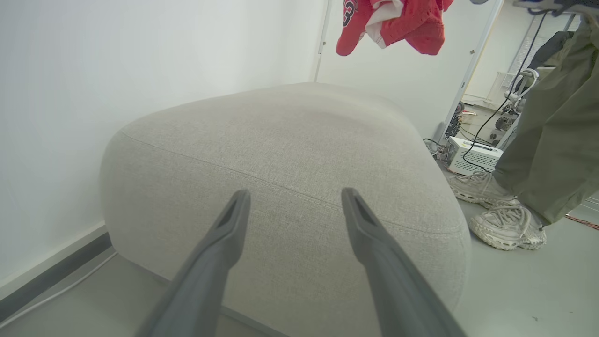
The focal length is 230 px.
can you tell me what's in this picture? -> a robot gripper's two dark fingers point toward a big light grey padded seat, with a red and white fabric item above it and a person in baggy trousers and sneakers standing to the right.
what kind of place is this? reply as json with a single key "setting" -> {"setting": "indoor room with white walls and a plain grey floor"}
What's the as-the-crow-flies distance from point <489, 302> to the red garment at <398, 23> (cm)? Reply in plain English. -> Around 68.8 cm, point to point.
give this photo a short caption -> gripper facing a grey padded seat
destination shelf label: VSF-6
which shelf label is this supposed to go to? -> it should go to the shelf labelled VSF-6.
